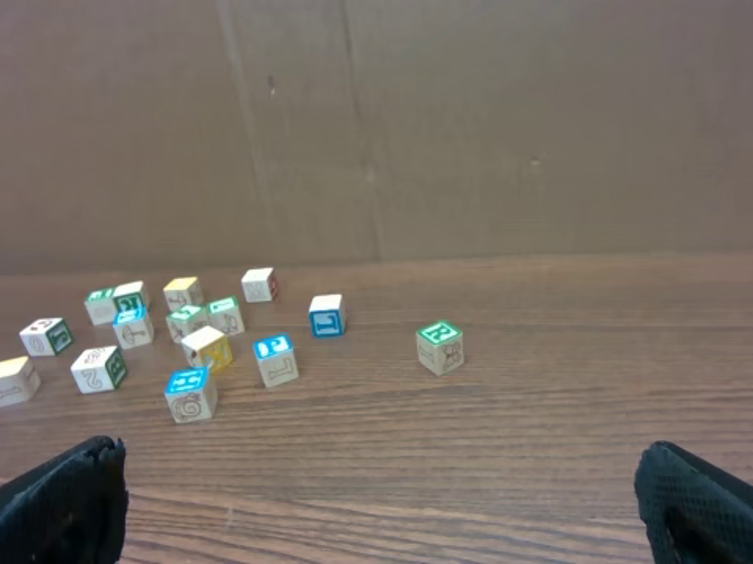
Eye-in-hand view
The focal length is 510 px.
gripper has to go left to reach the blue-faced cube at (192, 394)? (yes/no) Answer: yes
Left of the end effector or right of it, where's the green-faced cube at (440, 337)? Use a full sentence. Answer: The side of the gripper that the green-faced cube at (440, 337) is on is the right.
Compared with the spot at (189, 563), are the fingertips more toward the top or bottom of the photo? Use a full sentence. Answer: The fingertips are nearer the top of the photo than the spot at (189, 563).
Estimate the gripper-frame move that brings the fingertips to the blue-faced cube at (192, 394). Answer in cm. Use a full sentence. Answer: Using the gripper's own axes, the move from the fingertips to the blue-faced cube at (192, 394) is 15.9 centimetres to the left, 17.2 centimetres down and 24.7 centimetres forward.
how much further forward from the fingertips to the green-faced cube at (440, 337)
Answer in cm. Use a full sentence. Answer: The green-faced cube at (440, 337) lies ahead of the gripper tips, along the gripper axis, by 28.8 centimetres.
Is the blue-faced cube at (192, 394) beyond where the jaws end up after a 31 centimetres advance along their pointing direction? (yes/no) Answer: no
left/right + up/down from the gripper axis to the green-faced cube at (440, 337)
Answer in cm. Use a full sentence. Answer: Aligning the claw with the green-faced cube at (440, 337) in the end effector's frame takes 3.4 centimetres to the right and 14.5 centimetres down.
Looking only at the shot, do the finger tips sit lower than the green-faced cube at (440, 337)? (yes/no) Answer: Yes.
